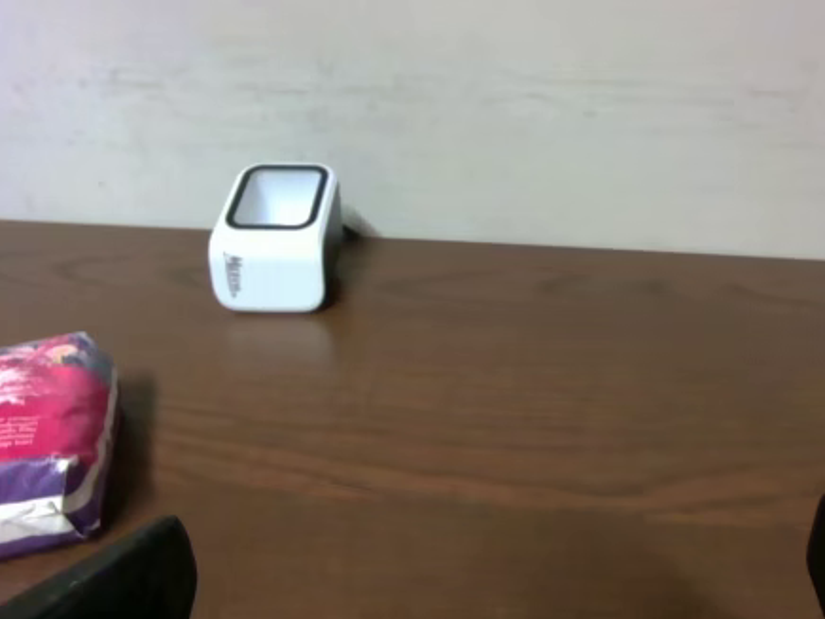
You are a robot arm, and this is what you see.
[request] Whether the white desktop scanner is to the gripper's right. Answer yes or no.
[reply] no
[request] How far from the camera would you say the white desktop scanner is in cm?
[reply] It's roughly 46.3 cm from the lens.
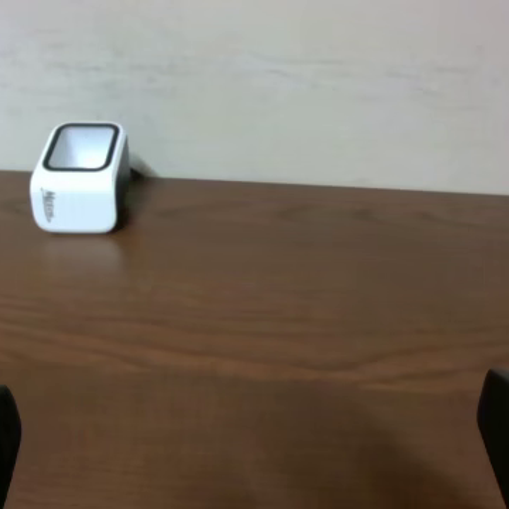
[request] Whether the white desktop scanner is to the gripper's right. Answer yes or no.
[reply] no
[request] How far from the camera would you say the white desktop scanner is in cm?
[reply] It's roughly 46.5 cm from the lens.
